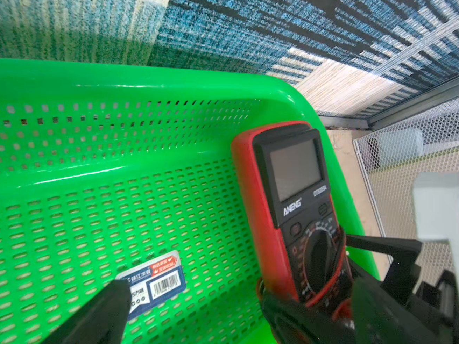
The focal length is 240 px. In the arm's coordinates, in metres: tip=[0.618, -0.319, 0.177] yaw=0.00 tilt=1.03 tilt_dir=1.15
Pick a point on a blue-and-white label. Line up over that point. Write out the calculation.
Blue-and-white label: at (156, 279)
Where the gripper would land: (152, 282)
Gap right in the image ~ 0.003 m
Gap up in the image ~ 0.003 m
Image right, in the arm's axes = (cos(yaw), sin(yaw)) = (cos(0.00), sin(0.00)) = (1.000, 0.000)
Image up, in the arm's axes = (-sin(yaw), cos(yaw)) = (0.000, 1.000)
Move = gap right * image right + gap up * image up = 0.003 * (1.000, 0.000) + 0.003 * (0.000, 1.000) = (0.003, 0.003) m
Goal = tip + move = (0.618, -0.319) + (0.003, 0.003) = (0.621, -0.316) m
Distance to move = sqrt(0.003**2 + 0.003**2) = 0.004 m
Lined up before the move (within 0.02 m)? 0.004 < 0.02, so yes
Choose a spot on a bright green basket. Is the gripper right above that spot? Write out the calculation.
Bright green basket: at (77, 170)
Where the gripper would land: (152, 282)
Gap right in the image ~ -0.072 m
Gap up in the image ~ 0.079 m
Image right, in the arm's axes = (cos(yaw), sin(yaw)) = (cos(0.00), sin(0.00)) = (1.000, 0.000)
Image up, in the arm's axes = (-sin(yaw), cos(yaw)) = (0.000, 1.000)
Move = gap right * image right + gap up * image up = -0.072 * (1.000, 0.000) + 0.079 * (0.000, 1.000) = (-0.072, 0.079) m
Goal = tip + move = (0.618, -0.319) + (-0.072, 0.079) = (0.546, -0.240) m
Distance to move = sqrt((-0.072)**2 + 0.079**2) = 0.107 m
Lined up (within 0.02 m)? 0.107 >= 0.02, so no
